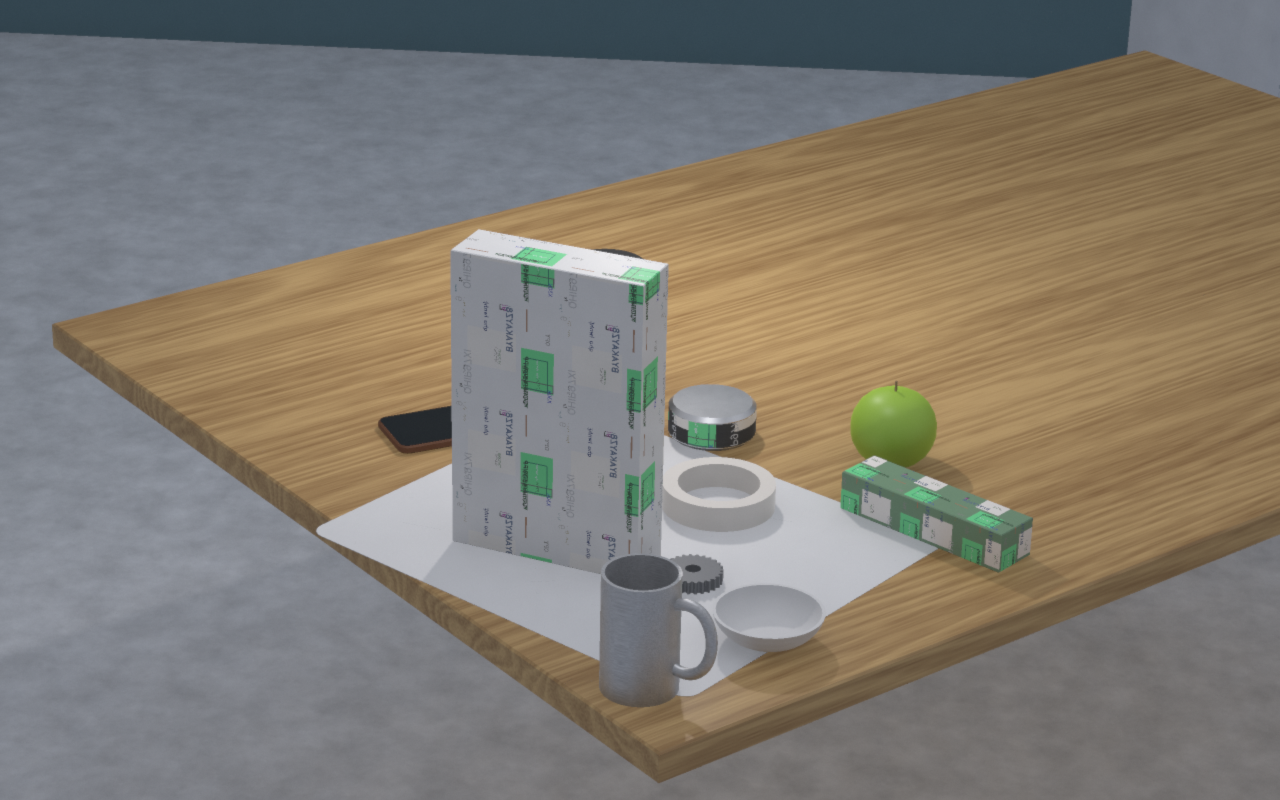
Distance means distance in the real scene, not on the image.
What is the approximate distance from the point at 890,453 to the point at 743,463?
0.139 m

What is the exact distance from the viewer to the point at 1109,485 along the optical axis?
8.851 ft

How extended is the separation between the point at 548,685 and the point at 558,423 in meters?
0.241

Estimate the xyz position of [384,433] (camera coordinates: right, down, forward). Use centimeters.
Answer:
(-24.6, 3.2, 276.0)

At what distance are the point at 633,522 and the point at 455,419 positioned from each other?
18.3cm

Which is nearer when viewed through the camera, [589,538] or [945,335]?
[589,538]

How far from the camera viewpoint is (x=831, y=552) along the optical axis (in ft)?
8.411

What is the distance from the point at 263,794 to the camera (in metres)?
3.312

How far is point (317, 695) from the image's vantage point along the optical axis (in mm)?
3515

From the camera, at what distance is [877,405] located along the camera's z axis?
2.686m

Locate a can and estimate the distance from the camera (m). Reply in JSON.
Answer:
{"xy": [712, 417], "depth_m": 2.732}

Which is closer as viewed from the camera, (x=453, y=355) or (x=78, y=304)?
(x=453, y=355)

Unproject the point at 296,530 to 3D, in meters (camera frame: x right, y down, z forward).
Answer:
(-0.467, 0.177, 3.907)

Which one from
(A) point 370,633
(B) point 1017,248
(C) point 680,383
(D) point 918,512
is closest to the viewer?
(D) point 918,512

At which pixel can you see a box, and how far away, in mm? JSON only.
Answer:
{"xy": [557, 400], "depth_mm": 2465}

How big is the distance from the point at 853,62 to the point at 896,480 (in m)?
3.226

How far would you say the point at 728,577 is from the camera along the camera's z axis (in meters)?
2.517

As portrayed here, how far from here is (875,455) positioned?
8.828 ft

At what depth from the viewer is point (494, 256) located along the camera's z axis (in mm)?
2437
